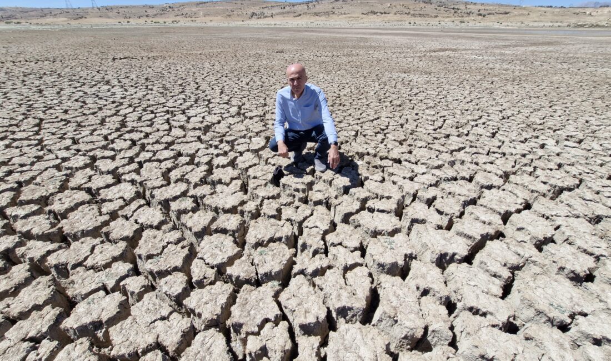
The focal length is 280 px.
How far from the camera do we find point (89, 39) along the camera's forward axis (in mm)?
15531

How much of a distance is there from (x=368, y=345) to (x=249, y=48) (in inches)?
528

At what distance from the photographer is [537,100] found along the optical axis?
4922 mm

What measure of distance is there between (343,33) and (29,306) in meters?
23.6

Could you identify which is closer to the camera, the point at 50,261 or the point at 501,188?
the point at 50,261

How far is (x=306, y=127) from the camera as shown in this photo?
287cm

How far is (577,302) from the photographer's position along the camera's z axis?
1.40 meters

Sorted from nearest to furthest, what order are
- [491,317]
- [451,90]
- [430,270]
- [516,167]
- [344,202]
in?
[491,317] < [430,270] < [344,202] < [516,167] < [451,90]

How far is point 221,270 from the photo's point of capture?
66.5 inches

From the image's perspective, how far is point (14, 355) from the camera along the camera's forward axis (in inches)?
50.3

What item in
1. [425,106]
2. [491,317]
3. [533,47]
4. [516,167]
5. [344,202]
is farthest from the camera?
[533,47]

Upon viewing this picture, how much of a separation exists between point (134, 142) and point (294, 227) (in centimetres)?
254

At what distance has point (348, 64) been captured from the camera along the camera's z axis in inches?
345

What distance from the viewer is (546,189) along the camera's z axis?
233 cm

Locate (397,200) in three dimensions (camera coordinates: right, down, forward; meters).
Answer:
(0.72, 0.16, 2.18)

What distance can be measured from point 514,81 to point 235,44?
12.2m

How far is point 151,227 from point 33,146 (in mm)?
2417

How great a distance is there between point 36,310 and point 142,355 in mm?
702

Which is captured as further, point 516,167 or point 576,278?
point 516,167

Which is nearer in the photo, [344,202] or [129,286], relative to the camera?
[129,286]

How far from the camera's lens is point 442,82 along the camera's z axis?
6289 millimetres

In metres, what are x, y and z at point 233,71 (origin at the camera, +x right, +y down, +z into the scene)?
(-1.95, -2.92, 7.49)

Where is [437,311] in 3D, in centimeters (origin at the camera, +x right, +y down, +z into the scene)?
(66, 66, 140)
